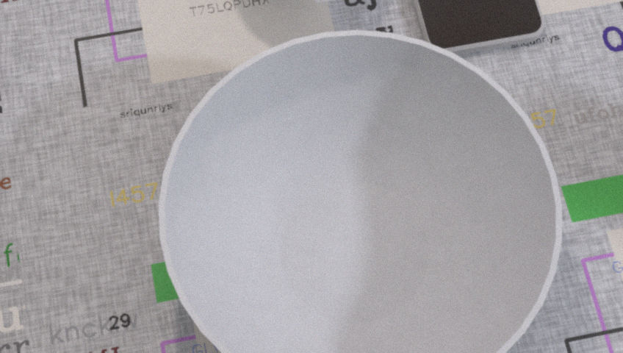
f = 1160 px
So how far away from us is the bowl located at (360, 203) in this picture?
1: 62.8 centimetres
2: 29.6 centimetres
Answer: 1
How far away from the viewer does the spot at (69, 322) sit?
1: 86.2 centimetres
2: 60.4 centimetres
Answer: 2
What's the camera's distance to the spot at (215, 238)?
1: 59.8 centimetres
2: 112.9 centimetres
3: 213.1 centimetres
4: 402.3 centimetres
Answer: 1
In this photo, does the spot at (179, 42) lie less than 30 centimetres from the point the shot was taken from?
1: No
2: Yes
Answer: 1
